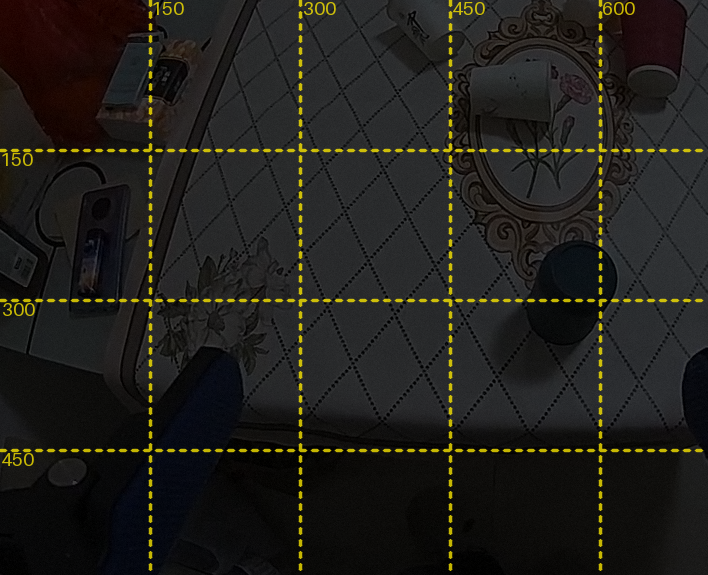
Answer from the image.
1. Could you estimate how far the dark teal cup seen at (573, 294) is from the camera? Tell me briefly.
Roughly 0.42 metres from the viewpoint.
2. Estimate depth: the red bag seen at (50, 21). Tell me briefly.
About 0.60 metres.
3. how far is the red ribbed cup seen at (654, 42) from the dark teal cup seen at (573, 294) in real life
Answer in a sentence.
I get 0.34 metres.
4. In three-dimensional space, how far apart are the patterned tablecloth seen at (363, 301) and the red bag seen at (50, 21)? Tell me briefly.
~0.52 metres
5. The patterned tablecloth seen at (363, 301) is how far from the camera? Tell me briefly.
Roughly 0.56 metres.
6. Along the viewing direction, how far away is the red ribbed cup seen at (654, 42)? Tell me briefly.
About 0.53 metres.
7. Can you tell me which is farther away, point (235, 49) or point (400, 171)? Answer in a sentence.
It would be point (235, 49).
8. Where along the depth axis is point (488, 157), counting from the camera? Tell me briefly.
About 0.59 metres from the camera.
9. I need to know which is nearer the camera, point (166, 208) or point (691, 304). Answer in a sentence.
Point (691, 304) sits closer.
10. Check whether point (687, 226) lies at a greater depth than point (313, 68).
no
